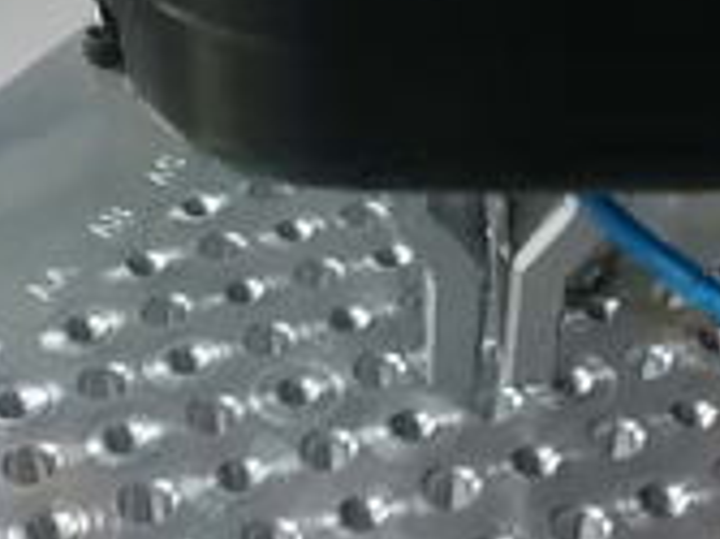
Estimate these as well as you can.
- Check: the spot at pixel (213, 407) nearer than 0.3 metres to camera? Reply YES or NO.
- YES
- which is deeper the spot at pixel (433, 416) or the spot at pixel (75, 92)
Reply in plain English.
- The spot at pixel (75, 92) is further away.
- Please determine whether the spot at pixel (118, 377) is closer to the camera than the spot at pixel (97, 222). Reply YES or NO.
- YES
